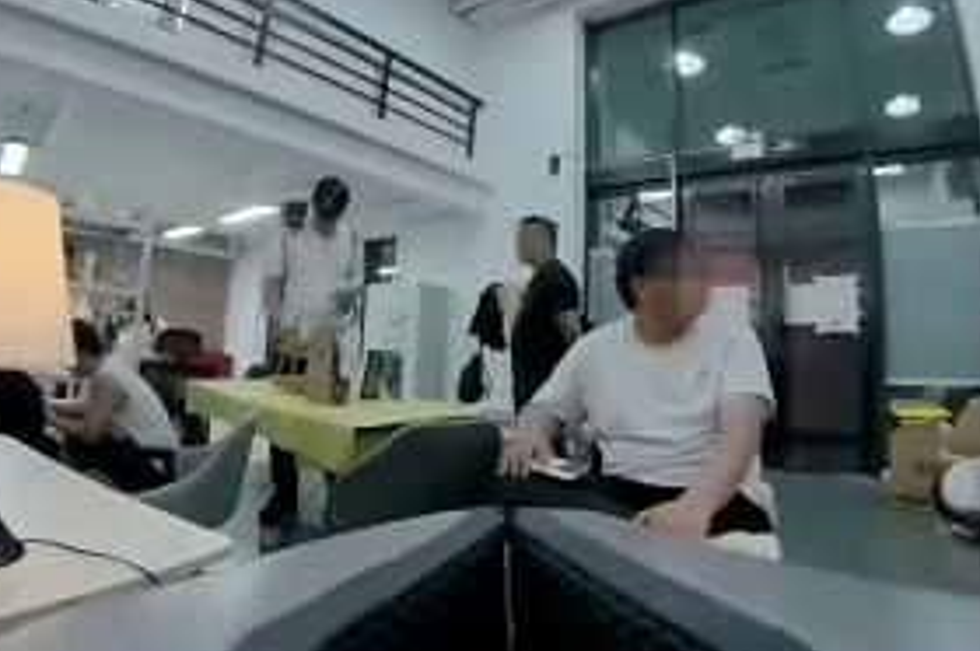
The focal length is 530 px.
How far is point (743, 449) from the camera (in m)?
1.04
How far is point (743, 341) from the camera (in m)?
1.27
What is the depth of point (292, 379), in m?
2.06
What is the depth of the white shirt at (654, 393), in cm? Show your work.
Real size ≈ 46.9 cm
Endpoints: (599, 442), (736, 322)
Size in pixels = √((736 − 599)² + (442 − 322)²) = 182 px
Depth = focal length × real size ÷ size in pixels = 530 × 46.9 ÷ 182 = 136.6 cm
